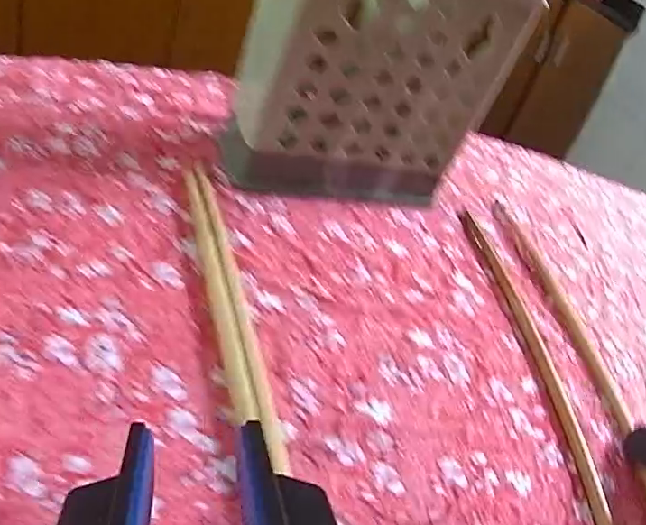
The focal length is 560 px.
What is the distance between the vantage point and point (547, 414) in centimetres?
23.1

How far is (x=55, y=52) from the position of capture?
1.159 metres

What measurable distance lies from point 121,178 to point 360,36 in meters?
0.128

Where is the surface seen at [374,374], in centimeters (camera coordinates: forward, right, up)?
(21.0, 2.1, -4.2)

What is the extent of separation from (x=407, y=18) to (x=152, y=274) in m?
0.157

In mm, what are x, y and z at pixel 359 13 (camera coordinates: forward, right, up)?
(221, 20, 106)

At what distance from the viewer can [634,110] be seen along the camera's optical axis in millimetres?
1682

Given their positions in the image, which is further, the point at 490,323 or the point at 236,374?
the point at 490,323

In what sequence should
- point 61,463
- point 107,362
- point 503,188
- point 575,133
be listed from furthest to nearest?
point 575,133 → point 503,188 → point 107,362 → point 61,463

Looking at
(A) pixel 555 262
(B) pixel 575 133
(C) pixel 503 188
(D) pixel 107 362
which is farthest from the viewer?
(B) pixel 575 133

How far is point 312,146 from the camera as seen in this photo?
0.269 m

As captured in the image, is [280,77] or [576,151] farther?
[576,151]

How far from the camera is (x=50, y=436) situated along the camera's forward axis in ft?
0.468

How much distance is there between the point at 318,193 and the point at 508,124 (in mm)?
1692

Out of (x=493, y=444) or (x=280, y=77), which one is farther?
(x=280, y=77)

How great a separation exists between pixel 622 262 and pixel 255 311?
0.323 metres

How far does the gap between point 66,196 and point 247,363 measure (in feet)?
0.375

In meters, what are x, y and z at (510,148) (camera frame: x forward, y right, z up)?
(0.468, 0.169, 0.101)

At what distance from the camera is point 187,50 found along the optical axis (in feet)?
4.225

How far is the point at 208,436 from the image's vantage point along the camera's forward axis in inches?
6.50

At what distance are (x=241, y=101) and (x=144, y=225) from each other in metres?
0.086

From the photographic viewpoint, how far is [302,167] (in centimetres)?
27.6

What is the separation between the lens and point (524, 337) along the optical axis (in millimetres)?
266
